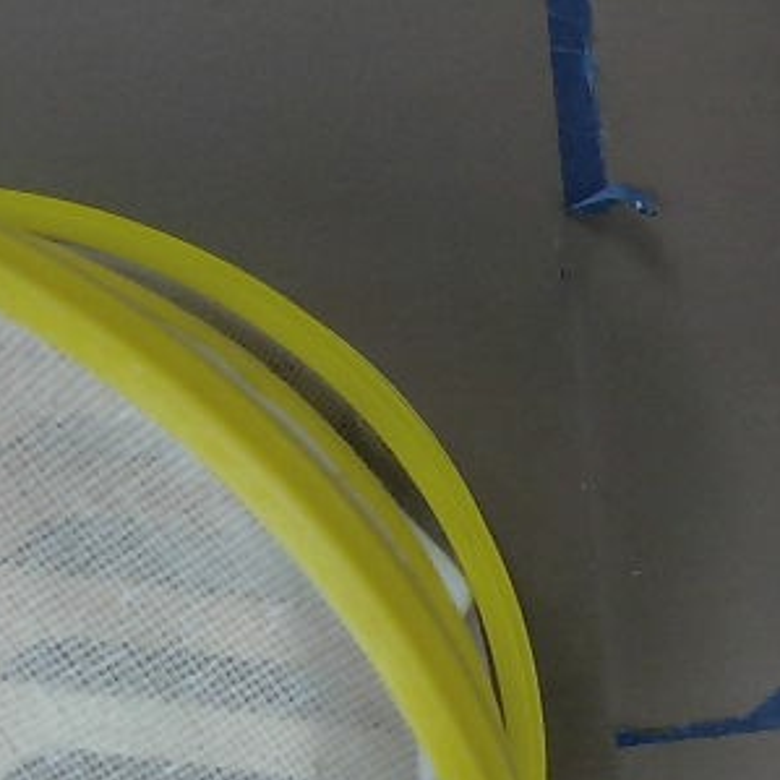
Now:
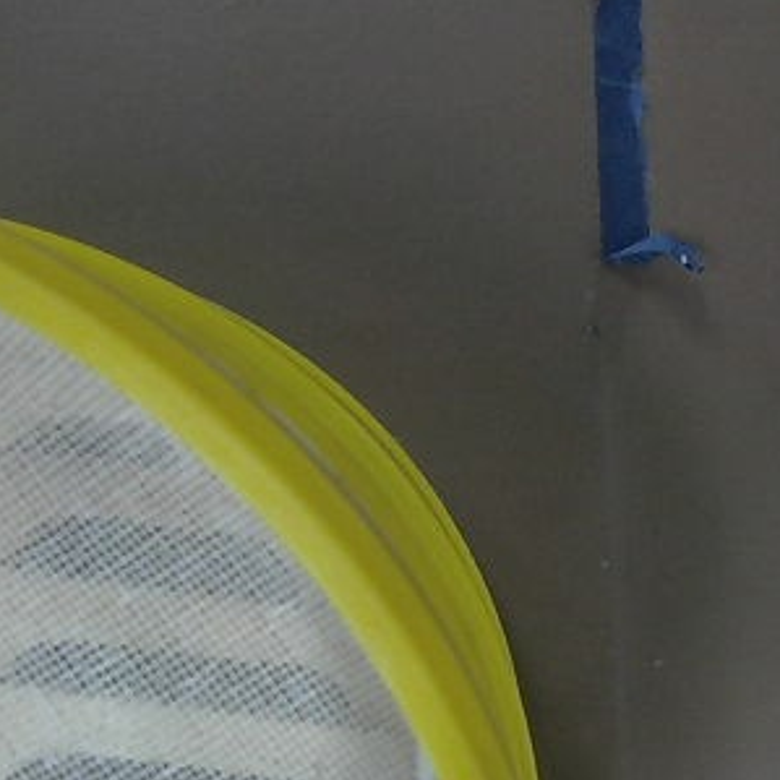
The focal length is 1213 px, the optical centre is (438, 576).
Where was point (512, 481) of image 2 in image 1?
[495, 415]
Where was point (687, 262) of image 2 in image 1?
[641, 208]
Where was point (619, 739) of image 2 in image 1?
[604, 643]
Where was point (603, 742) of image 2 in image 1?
[590, 647]
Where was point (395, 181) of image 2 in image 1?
[374, 148]
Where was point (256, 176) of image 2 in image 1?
[249, 150]
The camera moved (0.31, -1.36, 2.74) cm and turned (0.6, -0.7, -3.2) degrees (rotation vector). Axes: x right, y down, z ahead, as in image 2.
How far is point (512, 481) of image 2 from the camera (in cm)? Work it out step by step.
In image 1: (495, 415)
Lens distortion: small
Without the rotation = (495, 415) rotated by (-0.6, 0.7, 3.2) degrees = (518, 432)
Shift in y = 432 - 481 = -49 px
Pixels from centre = 432 - 576 = -144 px
Depth = (focal length × move down - pixels from centre × move ahead) / shift = (1213 × (-1.36) - (-144) × 2.74) / (-49) = (-1649.68 - (-394.56)) / (-49) = -1255.12 / (-49) = 25.6 cm
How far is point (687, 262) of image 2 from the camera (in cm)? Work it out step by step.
In image 1: (641, 208)
Lens distortion: small
Without the rotation = (641, 208) rotated by (-0.6, 0.7, 3.2) degrees = (675, 233)
Shift in y = 233 - 262 = -29 px
Pixels from centre = 233 - 576 = -343 px
Depth = (focal length × move down - pixels from centre × move ahead) / shift = (1213 × (-1.36) - (-343) × 2.74) / (-29) = (-1649.68 - (-939.82)) / (-29) = -709.86 / (-29) = 24.5 cm
